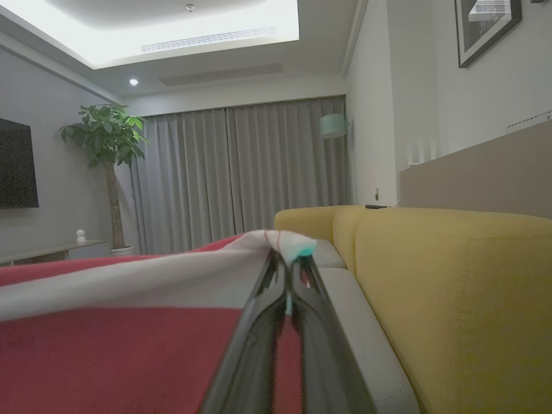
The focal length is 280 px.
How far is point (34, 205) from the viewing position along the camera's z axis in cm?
245.5

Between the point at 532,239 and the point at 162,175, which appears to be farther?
the point at 162,175

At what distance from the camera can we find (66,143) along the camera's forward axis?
2966 millimetres

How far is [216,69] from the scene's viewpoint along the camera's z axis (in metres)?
3.375

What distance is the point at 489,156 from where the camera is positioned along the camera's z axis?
854mm

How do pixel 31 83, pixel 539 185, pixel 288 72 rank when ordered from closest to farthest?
pixel 539 185
pixel 31 83
pixel 288 72

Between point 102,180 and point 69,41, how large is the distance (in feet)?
4.617

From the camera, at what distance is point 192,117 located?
3853 mm

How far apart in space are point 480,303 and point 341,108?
137.38 inches

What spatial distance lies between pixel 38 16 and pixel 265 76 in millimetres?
2207

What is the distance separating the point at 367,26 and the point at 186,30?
1775mm

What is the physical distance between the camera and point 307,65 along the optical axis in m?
3.393

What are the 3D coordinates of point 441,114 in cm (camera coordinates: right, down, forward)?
(98.0, -55.0, 167.7)

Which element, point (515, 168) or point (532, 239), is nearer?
point (532, 239)

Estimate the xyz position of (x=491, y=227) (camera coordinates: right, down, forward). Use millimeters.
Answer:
(419, 39, 527)

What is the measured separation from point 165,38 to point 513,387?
364.7cm

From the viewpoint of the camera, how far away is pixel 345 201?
3617 mm

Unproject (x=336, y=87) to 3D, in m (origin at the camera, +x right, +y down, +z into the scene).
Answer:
(0.743, -1.471, 3.582)

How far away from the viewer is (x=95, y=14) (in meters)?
2.686

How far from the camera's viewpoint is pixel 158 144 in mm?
3904

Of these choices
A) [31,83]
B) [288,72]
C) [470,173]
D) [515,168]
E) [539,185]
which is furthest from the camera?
[288,72]

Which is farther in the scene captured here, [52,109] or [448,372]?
[52,109]

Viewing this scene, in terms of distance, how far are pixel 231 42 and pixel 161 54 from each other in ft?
2.415
